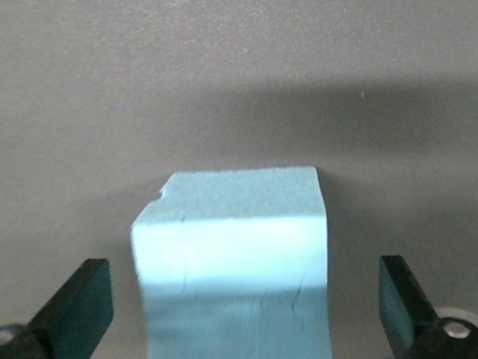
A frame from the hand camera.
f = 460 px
To aim directly at the pale blue block, the end effector must shift, in its own camera frame, up.
The pale blue block is at a depth of thirteen centimetres.
